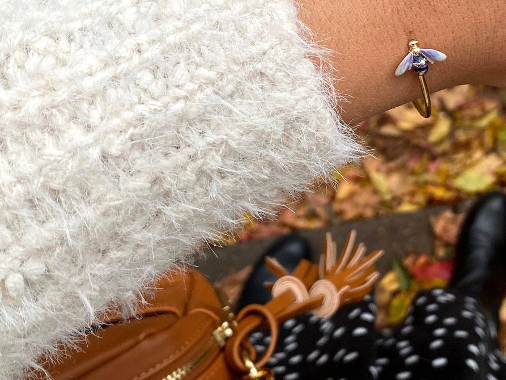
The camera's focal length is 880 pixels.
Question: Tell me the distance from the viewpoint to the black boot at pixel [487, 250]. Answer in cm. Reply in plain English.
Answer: Maybe 112.1 cm.

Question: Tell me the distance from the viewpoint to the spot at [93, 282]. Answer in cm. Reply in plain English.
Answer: Maybe 54.5 cm.

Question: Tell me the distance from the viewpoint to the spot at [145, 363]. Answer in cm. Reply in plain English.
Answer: Maybe 62.1 cm.

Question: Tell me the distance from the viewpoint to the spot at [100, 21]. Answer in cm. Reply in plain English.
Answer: Maybe 54.3 cm.

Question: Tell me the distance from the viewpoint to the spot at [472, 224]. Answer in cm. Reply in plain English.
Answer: Maybe 115.0 cm.

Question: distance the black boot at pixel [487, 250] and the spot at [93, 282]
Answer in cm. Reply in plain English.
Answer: About 66.9 cm apart.

